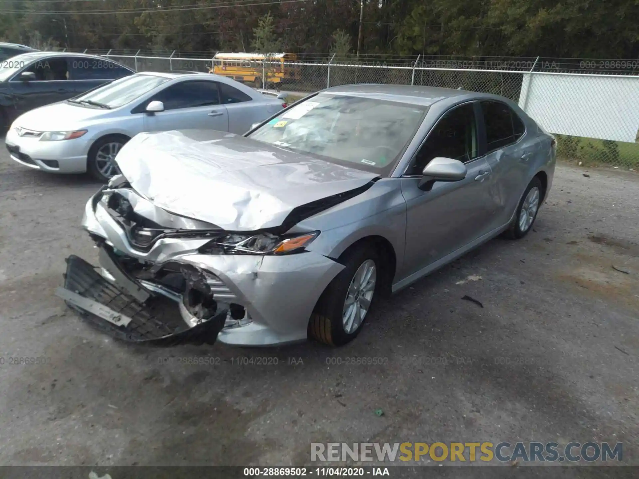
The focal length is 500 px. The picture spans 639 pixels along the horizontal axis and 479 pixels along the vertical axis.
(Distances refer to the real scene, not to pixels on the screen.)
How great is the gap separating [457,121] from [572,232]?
3.00m

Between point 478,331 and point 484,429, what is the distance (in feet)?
3.66

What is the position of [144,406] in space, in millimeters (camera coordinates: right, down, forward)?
(-985, 942, 2795)

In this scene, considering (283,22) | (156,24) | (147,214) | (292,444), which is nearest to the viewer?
(292,444)

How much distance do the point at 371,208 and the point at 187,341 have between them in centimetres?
142

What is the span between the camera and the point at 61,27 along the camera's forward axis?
165 feet

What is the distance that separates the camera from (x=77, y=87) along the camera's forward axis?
9.70 meters

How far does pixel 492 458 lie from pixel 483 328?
1.37 m

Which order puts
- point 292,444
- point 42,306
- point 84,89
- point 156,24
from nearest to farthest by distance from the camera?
point 292,444, point 42,306, point 84,89, point 156,24

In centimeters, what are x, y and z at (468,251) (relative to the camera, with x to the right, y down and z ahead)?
(138, 11, 462)

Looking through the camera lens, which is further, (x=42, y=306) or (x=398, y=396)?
(x=42, y=306)

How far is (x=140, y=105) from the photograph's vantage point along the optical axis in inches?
280

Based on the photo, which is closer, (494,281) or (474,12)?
(494,281)

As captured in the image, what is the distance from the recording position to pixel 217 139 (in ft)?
13.9

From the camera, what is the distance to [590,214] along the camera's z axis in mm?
7074

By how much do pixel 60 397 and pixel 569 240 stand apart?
217 inches

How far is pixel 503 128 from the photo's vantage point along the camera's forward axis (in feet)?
16.1

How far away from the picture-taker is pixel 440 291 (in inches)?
175

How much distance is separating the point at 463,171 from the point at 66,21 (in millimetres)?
58295

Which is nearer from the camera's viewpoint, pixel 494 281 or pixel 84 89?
pixel 494 281

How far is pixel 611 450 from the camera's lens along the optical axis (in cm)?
272

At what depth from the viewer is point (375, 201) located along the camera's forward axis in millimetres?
3322

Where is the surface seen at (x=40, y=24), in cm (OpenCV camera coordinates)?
(-2744, -2110, 4884)
